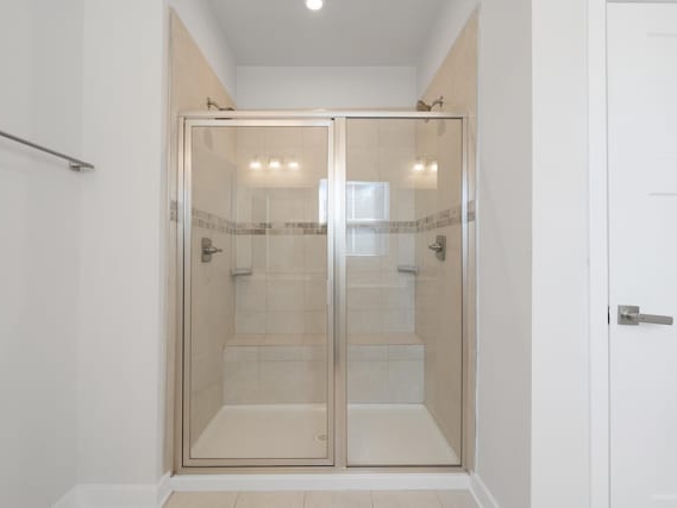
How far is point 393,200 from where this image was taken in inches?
80.0

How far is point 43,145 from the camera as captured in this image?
1.44m

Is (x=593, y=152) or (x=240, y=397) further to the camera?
(x=240, y=397)

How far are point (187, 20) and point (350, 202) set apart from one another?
134 cm

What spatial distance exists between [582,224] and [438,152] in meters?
0.88

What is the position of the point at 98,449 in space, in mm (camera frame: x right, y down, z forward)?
(-1065, 864, 1651)

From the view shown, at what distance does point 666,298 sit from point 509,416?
690 mm

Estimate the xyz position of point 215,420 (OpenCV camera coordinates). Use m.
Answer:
(-0.67, 0.91, 2.05)

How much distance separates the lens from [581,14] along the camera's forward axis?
132cm

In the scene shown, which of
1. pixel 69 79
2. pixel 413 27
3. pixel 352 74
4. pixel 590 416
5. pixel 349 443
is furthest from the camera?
pixel 352 74

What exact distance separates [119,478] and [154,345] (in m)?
0.60

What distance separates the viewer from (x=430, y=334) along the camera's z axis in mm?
2060

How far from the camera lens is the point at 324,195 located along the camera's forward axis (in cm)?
199

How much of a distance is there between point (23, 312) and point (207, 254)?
2.70 ft

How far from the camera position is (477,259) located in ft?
6.04

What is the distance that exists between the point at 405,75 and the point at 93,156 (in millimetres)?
2609

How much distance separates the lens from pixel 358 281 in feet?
6.53

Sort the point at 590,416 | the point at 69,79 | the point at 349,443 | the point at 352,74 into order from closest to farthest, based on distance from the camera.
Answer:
the point at 590,416 < the point at 69,79 < the point at 349,443 < the point at 352,74

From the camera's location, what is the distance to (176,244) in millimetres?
1860

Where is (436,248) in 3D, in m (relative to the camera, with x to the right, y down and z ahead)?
(0.53, -0.03, 2.07)

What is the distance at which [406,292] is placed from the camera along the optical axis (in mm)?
2062

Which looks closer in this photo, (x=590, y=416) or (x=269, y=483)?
(x=590, y=416)

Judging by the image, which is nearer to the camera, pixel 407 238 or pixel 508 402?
pixel 508 402
